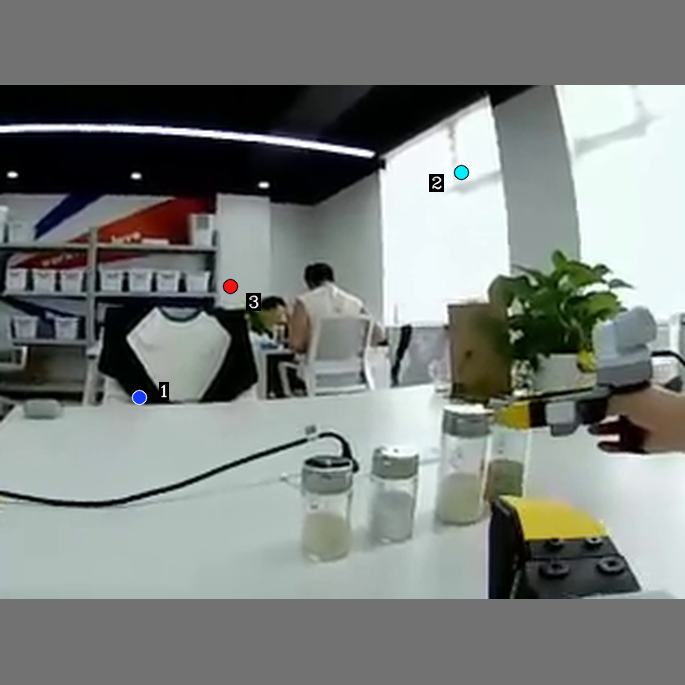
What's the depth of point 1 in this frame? It's about 3.8ft away.
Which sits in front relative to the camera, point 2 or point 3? Point 2 is the nearer one.
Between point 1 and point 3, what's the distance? The distance is about 13.7ft.
